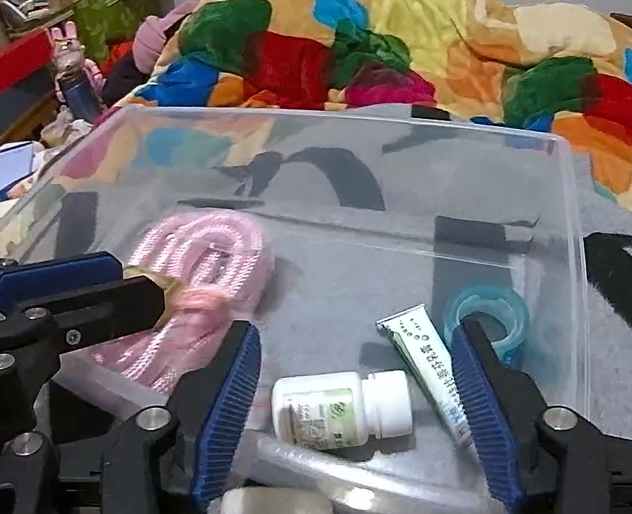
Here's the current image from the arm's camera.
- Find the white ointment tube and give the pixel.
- (426, 358)
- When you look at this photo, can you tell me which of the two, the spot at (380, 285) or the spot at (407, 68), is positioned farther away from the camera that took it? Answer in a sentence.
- Between the spot at (380, 285) and the spot at (407, 68), the more distant from the lens is the spot at (407, 68).
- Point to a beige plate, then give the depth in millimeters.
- This image doesn't seem to have a beige plate in it.
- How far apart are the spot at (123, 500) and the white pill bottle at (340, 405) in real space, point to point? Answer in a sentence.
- Going straight from the spot at (123, 500) to the white pill bottle at (340, 405) covers 101 mm.
